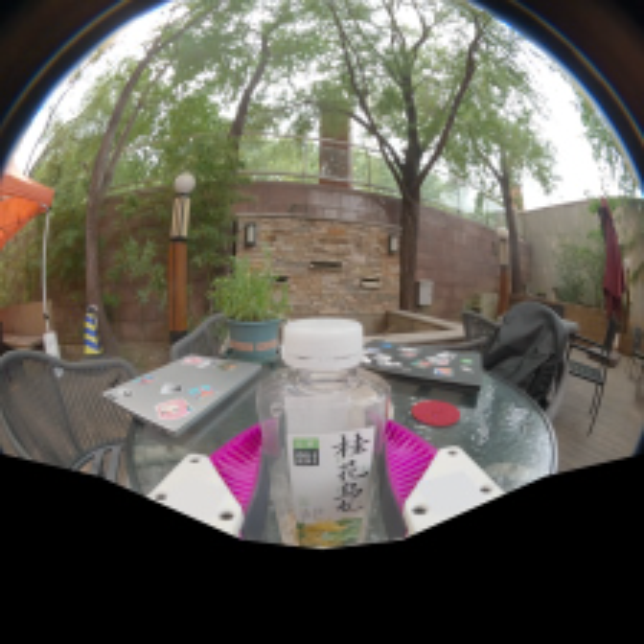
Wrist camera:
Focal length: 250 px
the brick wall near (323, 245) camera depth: 3.50 metres
